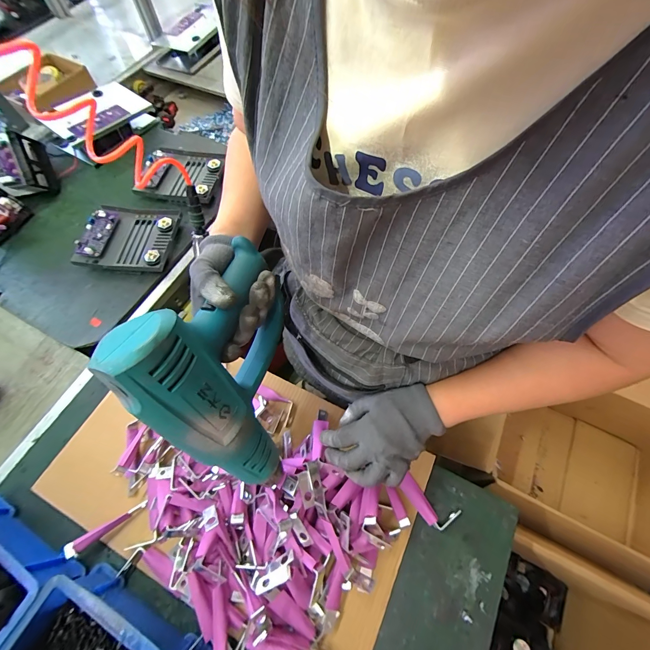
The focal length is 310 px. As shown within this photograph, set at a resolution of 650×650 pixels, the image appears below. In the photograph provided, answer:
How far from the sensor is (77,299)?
0.607 metres

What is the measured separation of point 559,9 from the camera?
0.121 m

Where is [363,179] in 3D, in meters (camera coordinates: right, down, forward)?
(0.026, -0.099, 0.212)

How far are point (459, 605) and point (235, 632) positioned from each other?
280mm

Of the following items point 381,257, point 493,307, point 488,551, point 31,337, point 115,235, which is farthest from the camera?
point 115,235

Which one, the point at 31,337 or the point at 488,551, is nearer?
the point at 488,551

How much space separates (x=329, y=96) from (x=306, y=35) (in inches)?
1.32

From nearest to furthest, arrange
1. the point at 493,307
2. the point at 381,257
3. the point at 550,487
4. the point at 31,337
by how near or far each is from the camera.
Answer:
1. the point at 493,307
2. the point at 381,257
3. the point at 31,337
4. the point at 550,487

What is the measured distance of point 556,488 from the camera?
2.366 feet

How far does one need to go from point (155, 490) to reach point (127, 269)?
42.1cm

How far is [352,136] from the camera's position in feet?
0.631

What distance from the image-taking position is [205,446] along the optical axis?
27.3 centimetres

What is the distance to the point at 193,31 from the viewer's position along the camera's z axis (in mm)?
950

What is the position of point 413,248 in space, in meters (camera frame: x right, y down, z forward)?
(0.060, -0.052, 0.211)

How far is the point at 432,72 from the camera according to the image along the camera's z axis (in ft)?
0.507

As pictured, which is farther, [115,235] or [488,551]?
[115,235]

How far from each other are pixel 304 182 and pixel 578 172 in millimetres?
143

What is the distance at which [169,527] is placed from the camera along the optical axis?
391mm

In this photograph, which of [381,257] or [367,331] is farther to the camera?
[367,331]

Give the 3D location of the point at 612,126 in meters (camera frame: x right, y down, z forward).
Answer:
(0.122, -0.084, 0.133)

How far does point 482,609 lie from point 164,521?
1.349ft

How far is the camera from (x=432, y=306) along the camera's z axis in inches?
8.92

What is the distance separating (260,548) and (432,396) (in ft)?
0.930
